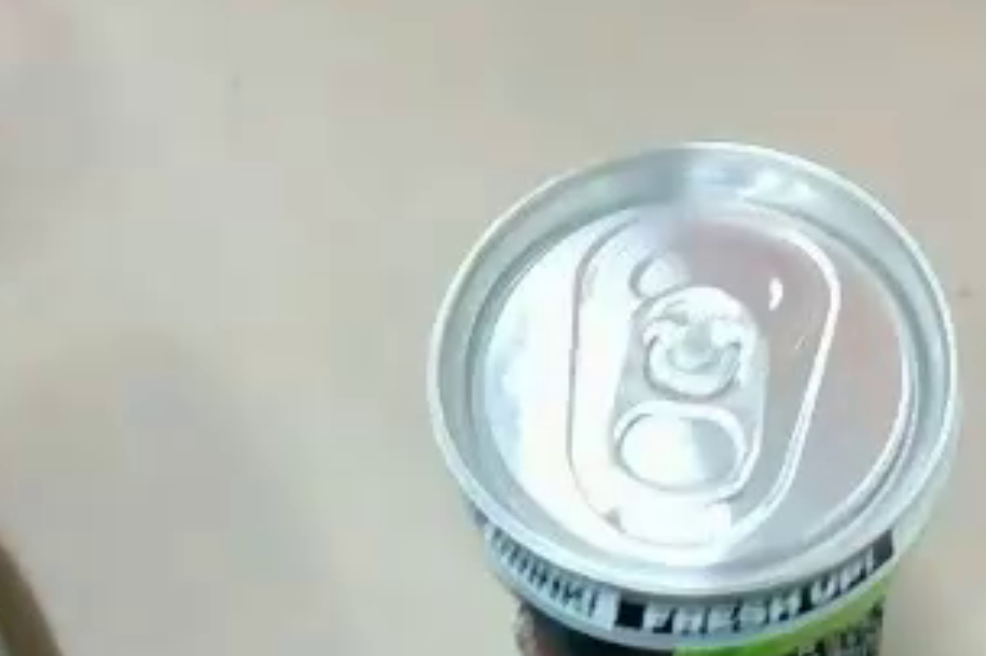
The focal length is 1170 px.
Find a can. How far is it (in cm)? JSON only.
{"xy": [693, 350], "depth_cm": 11.6}
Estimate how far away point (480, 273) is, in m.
0.125
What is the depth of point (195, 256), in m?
0.296
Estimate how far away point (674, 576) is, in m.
0.107
